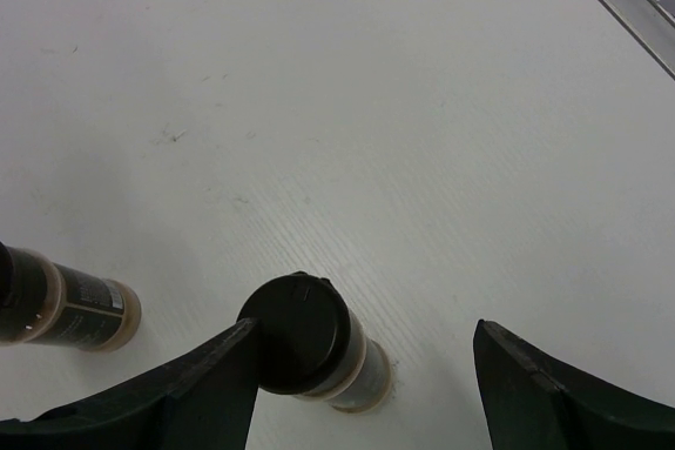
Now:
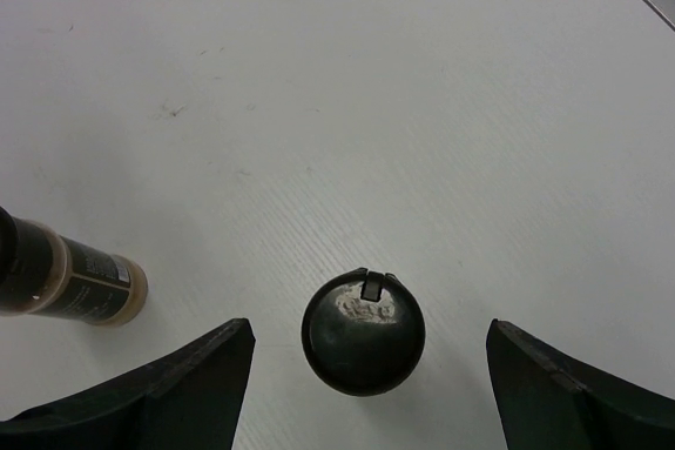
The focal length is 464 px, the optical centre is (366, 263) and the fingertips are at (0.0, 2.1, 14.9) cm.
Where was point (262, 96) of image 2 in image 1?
[262, 124]
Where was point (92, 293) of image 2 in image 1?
[84, 321]
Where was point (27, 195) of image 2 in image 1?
[23, 219]
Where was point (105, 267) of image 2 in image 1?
[99, 294]
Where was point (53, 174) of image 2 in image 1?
[51, 196]
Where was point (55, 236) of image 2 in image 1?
[50, 265]
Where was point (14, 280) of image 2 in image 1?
[8, 313]
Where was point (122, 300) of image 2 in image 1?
[115, 326]
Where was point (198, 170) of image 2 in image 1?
[197, 197]
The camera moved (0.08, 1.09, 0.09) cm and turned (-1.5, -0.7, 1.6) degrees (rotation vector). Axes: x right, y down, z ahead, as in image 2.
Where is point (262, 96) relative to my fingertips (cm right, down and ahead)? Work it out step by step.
Same point in image 1: (262, 124)
Lens distortion: small
With the camera's turn undone = (262, 124) rotated by (1.5, 0.7, -1.6) degrees = (263, 114)
Parallax in y = 114 − 96 = 18 px
Pixels from centre = 114 − 263 = -149 px
Depth = (focal length × move down − pixels from centre × move ahead) / parallax = (464 × 1.09 − (-149) × 0.09) / 18 = (505.76 − (-13.41)) / 18 = 519.17 / 18 = 28.8 cm
Right of the camera = (x − centre x) × depth / focal length = (262 − 366) × 28.8 / 464 = -6.5 cm
Down from the camera = (y − centre y) × depth / focal length = (96 − 263) × 28.8 / 464 = -10.4 cm
Offset = (right, down, depth) − fingertips = (-6.5, -10.4, 28.8) − (0.0, 2.1, 14.9) = (-6.5, -12.5, 13.9) cm
Between the fingers? no
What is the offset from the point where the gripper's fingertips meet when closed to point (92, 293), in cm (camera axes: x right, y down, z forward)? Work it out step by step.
Same point in image 1: (84, 321)
Lens distortion: small
With the camera's turn undone = (84, 321) rotated by (1.5, 0.7, -1.6) degrees = (94, 316)
Parallax in y = 316 − 293 = 23 px
Pixels from centre = 316 − 263 = 53 px
Depth = (focal length × move down − pixels from centre × move ahead) / parallax = (464 × 1.09 − 53 × 0.09) / 23 = (505.76 − 4.77) / 23 = 500.99 / 23 = 21.8 cm
Right of the camera ≈ -13.1 cm
Down from the camera ≈ 1.4 cm
Offset = (right, down, depth) − fingertips = (-13.1, 1.4, 21.8) − (0.0, 2.1, 14.9) = (-13.1, -0.7, 6.9) cm
Between the fingers? no
